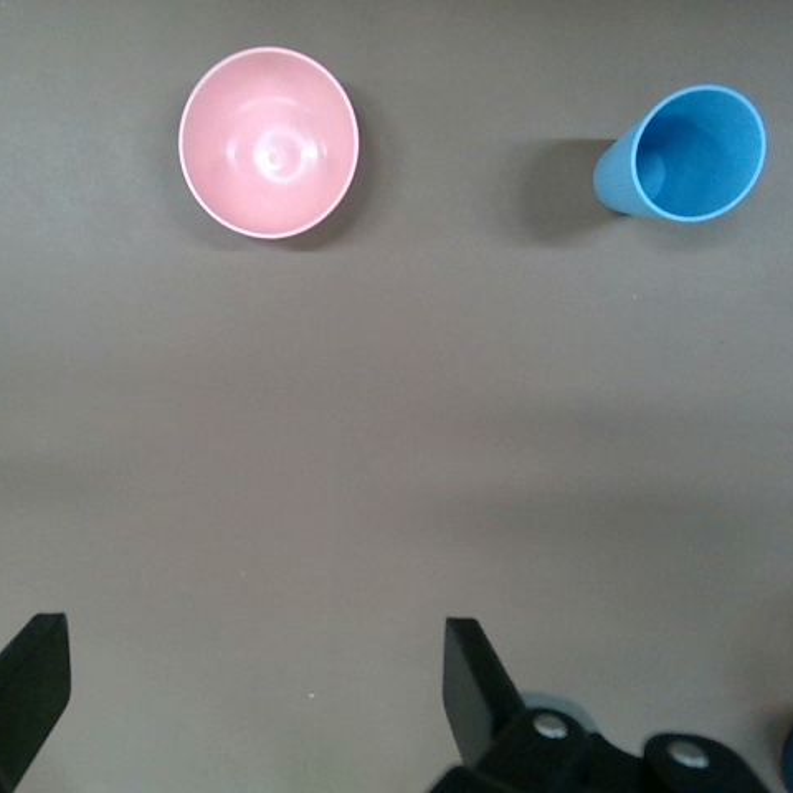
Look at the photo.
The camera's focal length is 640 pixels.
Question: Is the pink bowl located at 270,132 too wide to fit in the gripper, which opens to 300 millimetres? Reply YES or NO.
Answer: NO.

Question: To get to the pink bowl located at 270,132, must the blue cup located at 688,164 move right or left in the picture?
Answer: Left.

